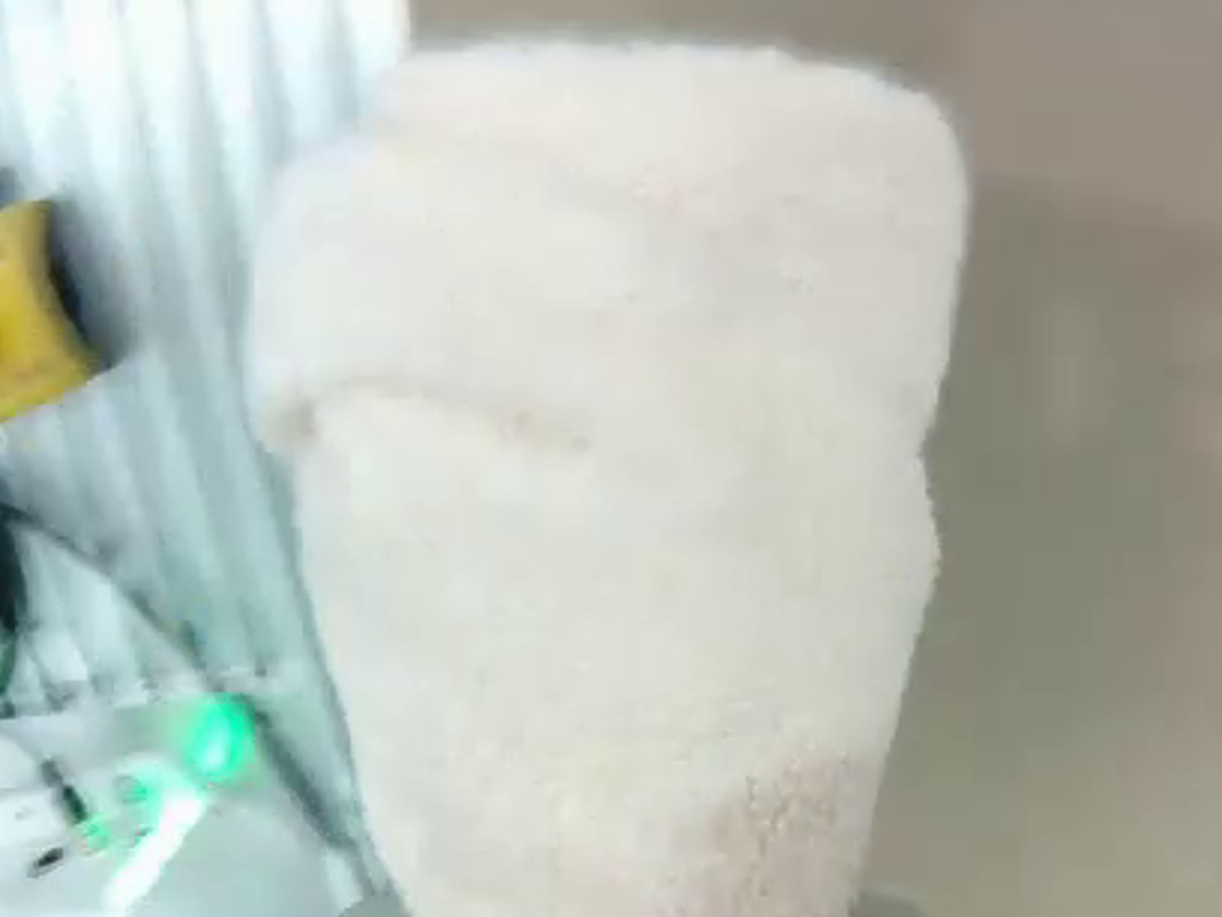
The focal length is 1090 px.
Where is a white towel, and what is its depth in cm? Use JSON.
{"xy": [600, 316], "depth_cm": 9.2}
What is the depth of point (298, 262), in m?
0.099
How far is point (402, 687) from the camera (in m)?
0.101
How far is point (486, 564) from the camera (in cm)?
9.6
